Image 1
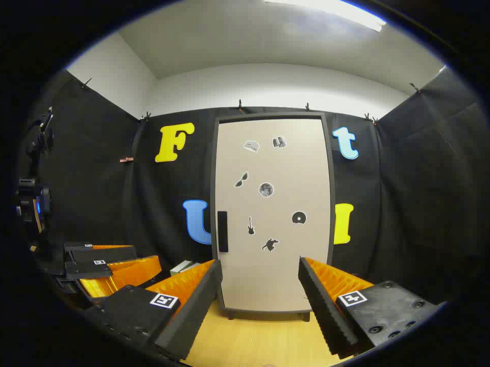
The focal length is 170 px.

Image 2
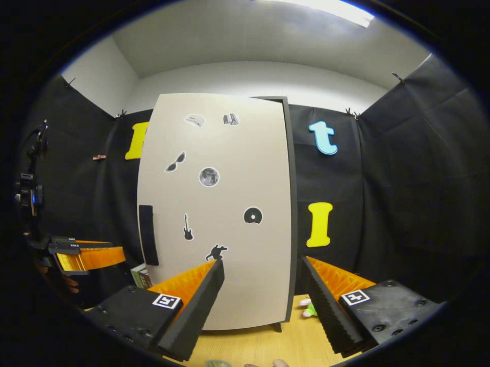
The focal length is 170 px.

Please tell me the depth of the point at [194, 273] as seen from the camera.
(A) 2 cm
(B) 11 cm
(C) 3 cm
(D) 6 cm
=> (B)
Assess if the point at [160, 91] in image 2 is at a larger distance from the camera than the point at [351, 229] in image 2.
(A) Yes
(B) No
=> (A)
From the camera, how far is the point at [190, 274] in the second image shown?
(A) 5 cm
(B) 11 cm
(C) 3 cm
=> (B)
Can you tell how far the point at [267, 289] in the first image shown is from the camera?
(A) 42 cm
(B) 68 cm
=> (A)
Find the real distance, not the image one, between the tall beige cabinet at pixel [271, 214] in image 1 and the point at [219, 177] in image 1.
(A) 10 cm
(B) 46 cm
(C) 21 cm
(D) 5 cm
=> (C)
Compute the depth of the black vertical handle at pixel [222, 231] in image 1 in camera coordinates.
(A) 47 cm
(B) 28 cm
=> (A)
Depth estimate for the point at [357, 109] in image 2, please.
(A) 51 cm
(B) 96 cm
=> (B)
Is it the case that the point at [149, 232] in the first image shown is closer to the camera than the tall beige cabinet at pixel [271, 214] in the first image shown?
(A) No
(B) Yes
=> (A)
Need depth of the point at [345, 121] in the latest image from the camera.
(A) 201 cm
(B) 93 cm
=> (B)
